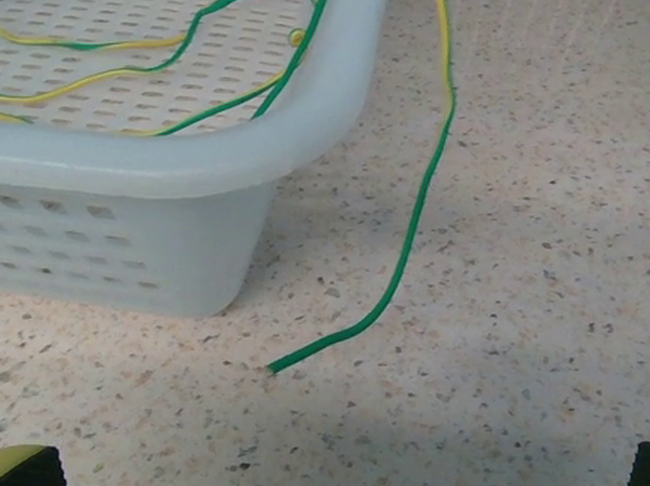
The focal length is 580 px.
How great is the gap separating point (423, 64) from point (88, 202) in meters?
0.232

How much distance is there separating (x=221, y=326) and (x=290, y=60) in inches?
6.21

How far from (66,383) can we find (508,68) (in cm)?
26.5

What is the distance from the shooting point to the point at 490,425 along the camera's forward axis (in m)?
0.179

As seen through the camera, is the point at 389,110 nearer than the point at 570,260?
No

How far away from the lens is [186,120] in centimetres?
25.9

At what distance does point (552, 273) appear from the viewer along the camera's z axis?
0.728 ft

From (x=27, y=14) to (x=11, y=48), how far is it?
1.30 inches

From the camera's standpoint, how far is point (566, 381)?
191 millimetres

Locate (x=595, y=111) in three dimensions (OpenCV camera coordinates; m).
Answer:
(0.138, -0.067, 0.294)

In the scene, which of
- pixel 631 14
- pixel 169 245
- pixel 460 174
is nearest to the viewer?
pixel 169 245

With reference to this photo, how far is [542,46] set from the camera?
33.3cm

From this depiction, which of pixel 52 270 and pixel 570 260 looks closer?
pixel 52 270

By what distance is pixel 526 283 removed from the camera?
218 millimetres

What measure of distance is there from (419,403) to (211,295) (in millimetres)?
74

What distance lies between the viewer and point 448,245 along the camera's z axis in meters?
0.229

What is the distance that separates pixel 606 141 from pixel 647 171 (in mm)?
24

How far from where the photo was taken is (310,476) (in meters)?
0.167

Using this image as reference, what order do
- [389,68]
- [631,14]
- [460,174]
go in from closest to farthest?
[460,174]
[389,68]
[631,14]

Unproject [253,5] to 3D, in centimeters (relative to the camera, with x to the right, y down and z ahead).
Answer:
(-4.1, -13.4, 33.2)

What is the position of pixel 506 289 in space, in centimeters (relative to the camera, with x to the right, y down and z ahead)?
(6.8, 1.8, 21.6)

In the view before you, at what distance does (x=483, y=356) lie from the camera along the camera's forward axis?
0.643 feet

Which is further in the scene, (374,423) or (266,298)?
(266,298)
